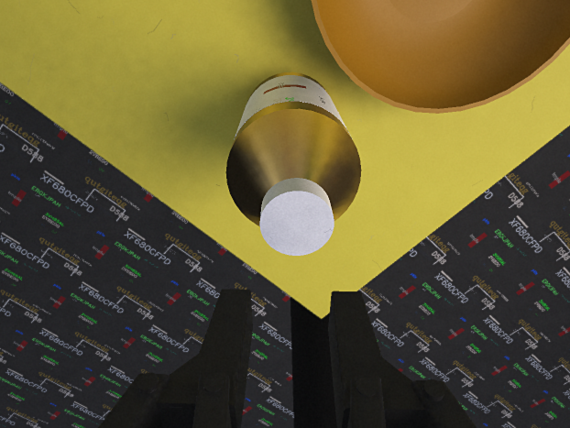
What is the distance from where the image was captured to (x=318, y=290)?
1.262 ft

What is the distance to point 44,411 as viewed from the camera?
63.60 inches

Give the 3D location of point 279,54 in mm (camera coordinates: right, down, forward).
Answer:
(-4, -115, 285)

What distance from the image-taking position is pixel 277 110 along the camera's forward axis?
0.190m

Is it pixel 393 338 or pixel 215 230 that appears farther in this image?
pixel 393 338

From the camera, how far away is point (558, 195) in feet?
3.853

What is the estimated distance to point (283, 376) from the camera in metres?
1.527

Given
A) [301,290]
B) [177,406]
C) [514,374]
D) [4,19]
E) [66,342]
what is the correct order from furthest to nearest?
[514,374] > [66,342] > [301,290] > [4,19] > [177,406]

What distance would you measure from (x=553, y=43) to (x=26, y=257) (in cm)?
144.3

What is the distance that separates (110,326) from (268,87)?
138.9cm

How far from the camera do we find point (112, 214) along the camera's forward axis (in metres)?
1.192

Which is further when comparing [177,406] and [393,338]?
[393,338]

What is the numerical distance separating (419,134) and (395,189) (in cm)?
4.9

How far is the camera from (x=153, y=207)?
1.183 meters

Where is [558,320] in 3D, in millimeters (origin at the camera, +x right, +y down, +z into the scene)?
(965, 375, 1402)

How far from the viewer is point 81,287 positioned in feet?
4.333

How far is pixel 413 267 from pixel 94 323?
1.117m
